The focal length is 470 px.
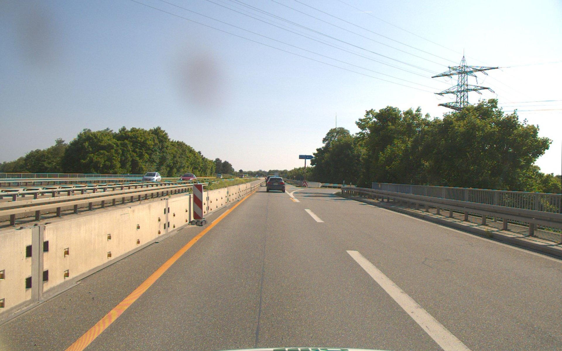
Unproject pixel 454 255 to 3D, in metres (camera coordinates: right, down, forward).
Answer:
(3.28, 1.54, 9.19)

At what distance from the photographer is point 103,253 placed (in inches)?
294

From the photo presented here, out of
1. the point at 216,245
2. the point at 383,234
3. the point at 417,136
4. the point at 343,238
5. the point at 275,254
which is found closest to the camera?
the point at 275,254

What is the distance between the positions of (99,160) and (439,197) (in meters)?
62.5

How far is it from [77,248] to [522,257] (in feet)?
25.8

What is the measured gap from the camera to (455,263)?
27.5ft

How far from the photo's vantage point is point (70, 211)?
17.0m

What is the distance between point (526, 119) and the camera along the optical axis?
27.5 meters

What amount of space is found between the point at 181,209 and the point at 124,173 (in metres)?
68.3

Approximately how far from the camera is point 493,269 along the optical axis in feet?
25.9

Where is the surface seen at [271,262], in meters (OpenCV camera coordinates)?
(-0.25, 1.49, 8.28)

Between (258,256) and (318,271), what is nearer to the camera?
(318,271)

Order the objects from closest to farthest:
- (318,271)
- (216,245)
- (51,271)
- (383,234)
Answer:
1. (51,271)
2. (318,271)
3. (216,245)
4. (383,234)

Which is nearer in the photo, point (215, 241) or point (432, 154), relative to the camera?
point (215, 241)

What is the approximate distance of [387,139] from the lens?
4193 cm

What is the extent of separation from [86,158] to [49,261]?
2869 inches

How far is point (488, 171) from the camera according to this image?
25417 mm

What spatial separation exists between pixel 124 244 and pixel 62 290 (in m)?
2.43

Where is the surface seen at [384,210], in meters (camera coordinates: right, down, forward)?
(4.41, 1.63, 21.14)

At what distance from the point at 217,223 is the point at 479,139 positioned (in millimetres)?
16025

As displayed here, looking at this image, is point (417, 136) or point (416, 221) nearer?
point (416, 221)

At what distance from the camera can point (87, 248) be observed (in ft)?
22.5

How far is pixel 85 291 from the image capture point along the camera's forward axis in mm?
6188
